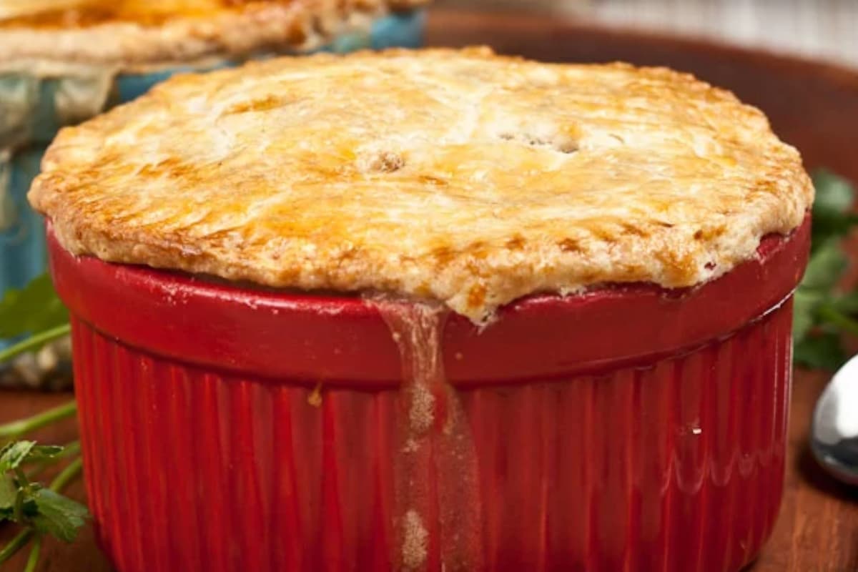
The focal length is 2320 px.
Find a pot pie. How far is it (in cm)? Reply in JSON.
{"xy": [425, 180], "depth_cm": 33.9}
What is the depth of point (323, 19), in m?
0.455
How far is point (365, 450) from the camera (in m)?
0.324
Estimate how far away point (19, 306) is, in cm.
40.1
